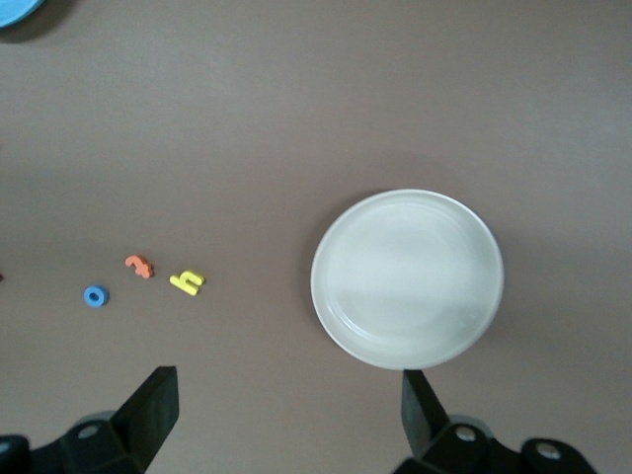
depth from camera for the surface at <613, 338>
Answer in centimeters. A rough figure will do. 42 centimeters
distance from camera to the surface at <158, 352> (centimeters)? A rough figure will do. 46 centimeters
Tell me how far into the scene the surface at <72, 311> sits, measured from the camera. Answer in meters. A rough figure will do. 0.46 meters
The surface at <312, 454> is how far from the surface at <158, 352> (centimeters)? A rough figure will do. 23 centimeters
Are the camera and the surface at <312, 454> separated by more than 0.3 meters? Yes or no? yes
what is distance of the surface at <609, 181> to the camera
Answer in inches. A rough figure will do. 15 inches
